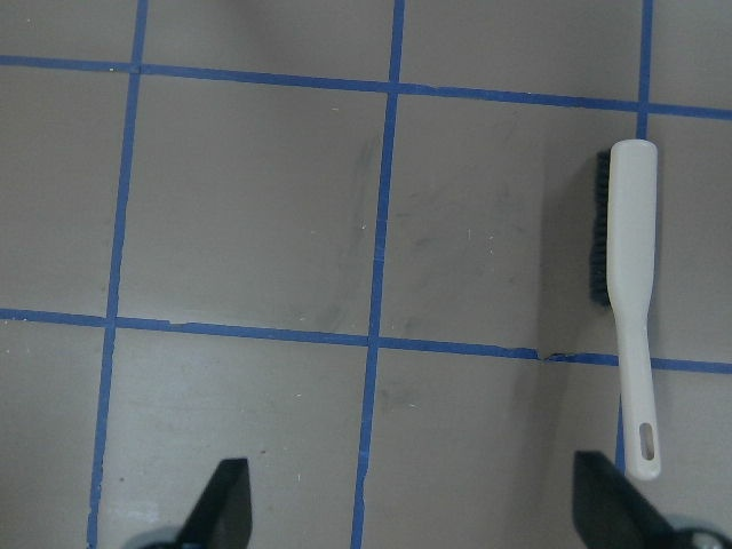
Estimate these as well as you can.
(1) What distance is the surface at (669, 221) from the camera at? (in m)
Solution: 0.494 m or so.
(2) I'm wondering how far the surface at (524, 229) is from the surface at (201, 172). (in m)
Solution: Just about 0.304 m.
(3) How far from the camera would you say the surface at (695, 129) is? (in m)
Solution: I'd say 0.495 m.
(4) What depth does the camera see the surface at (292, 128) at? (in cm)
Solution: It's roughly 49.4 cm from the lens.
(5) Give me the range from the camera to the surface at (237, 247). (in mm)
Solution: Estimated at 492 mm.
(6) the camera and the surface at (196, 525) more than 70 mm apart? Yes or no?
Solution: Yes.
